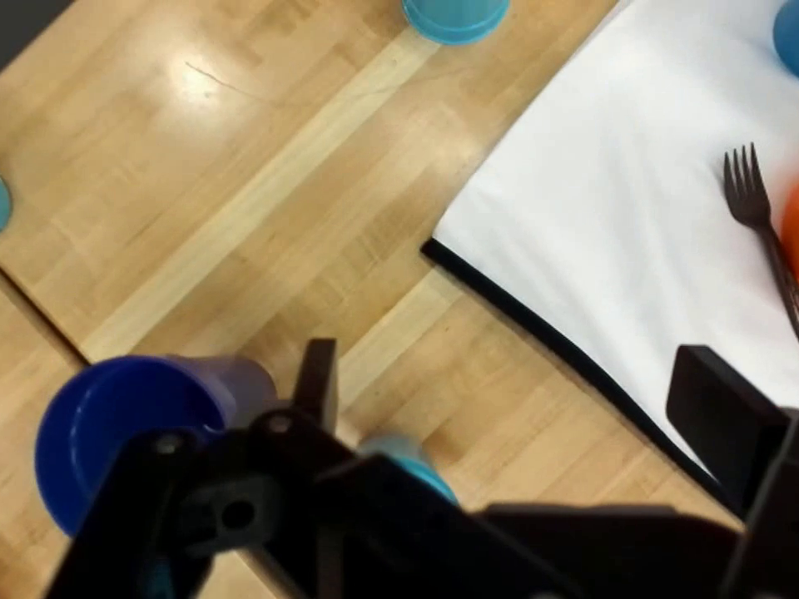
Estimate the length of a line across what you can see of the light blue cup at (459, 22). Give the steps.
True size: about 6.0 cm
Edges: (409, 22), (499, 22)
Apparent size = 499 - 409 = 90 px
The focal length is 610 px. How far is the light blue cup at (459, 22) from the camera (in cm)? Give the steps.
Distance = focal length * true size / apparent size = 610 * 6.0 / 90 = 40.7 cm
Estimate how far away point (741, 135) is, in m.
0.412
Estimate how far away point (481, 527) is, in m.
0.080
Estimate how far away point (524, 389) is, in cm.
41.2
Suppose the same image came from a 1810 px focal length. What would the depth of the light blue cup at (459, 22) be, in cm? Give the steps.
Distance = focal length * true size / apparent size = 1810 * 6.0 / 90 = 120.7 cm
